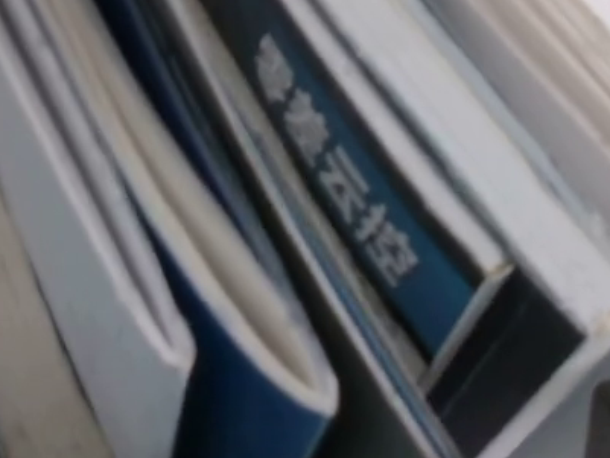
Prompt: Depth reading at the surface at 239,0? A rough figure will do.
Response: about 15 cm

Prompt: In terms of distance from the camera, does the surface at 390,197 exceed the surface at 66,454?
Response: no

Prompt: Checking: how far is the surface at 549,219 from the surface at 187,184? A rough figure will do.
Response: about 5 cm

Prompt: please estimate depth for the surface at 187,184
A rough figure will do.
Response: about 12 cm

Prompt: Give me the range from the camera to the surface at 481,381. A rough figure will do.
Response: about 13 cm

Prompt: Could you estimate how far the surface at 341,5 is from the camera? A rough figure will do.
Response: about 14 cm

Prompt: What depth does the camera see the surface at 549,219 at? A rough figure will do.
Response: about 12 cm

